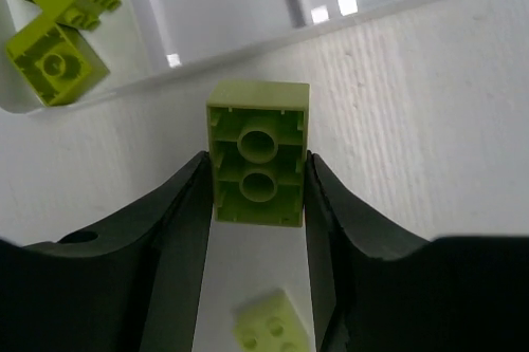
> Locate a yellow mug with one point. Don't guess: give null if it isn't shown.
null
